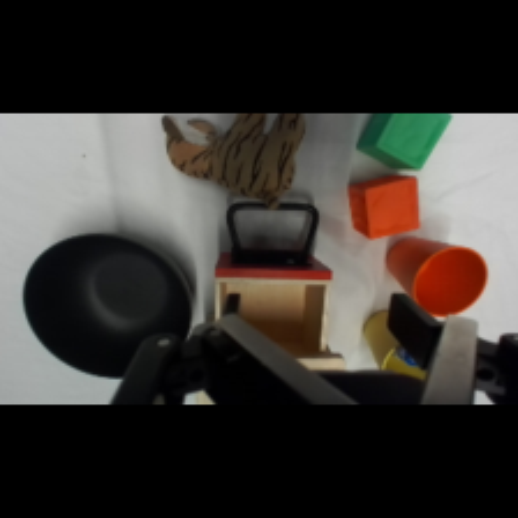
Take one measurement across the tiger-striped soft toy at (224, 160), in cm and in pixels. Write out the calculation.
Real size ~ 12.3 cm
Edges: (172, 160), (294, 160)
Apparent size = 294 - 172 = 122 px
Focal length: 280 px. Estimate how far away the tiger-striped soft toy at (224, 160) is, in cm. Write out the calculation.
Depth = focal length * real size / apparent size = 280 * 12.3 / 122 = 28.2 cm
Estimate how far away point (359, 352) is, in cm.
42.1
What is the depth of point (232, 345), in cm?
10.0
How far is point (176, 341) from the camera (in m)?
0.104
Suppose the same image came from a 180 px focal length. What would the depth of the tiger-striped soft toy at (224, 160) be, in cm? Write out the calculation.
Depth = focal length * real size / apparent size = 180 * 12.3 / 122 = 18.1 cm
